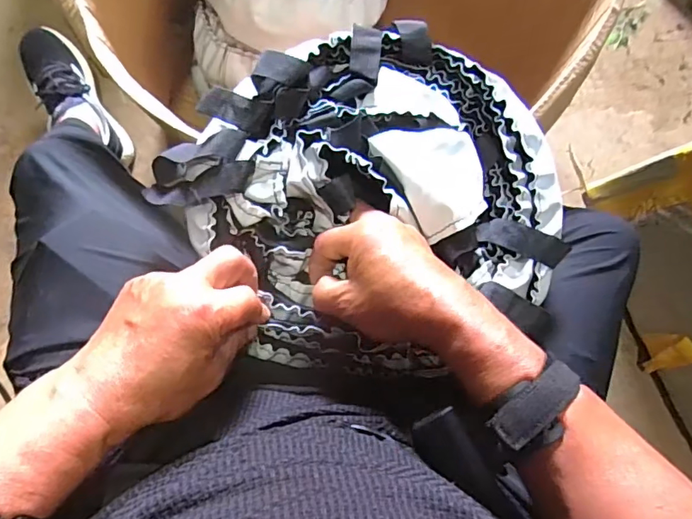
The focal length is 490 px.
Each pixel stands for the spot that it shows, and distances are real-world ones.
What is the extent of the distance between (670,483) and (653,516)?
0.071ft

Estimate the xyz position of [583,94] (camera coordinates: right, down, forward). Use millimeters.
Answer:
(523, -365, 1085)

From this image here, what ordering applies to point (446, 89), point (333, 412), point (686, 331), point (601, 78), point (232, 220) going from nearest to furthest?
1. point (333, 412)
2. point (232, 220)
3. point (446, 89)
4. point (686, 331)
5. point (601, 78)

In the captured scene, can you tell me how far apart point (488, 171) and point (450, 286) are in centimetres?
15.9

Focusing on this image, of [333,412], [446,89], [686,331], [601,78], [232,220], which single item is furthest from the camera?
[601,78]

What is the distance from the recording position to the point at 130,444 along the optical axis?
0.346 m

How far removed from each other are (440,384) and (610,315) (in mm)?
227

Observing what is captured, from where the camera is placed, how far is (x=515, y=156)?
416 mm

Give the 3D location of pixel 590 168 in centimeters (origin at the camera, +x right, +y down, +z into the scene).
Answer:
(53.2, -19.8, 107.0)

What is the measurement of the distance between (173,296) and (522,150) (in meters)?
0.306

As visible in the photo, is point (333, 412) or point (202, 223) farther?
point (202, 223)

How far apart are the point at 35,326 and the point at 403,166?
32.1 cm

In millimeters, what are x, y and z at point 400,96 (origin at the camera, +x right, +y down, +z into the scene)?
(46, -137, 414)

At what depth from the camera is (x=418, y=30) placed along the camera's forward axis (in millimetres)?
416

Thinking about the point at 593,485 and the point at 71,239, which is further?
the point at 71,239

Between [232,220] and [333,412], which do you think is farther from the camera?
[232,220]

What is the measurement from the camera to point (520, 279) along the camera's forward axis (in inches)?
16.19

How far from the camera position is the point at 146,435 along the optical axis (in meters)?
0.350

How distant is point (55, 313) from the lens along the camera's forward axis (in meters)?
0.396

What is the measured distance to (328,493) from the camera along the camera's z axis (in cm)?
22.3

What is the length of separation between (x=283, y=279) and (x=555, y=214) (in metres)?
0.253

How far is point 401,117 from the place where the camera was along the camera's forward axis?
406 millimetres

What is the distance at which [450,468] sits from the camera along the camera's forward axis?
30.2 centimetres
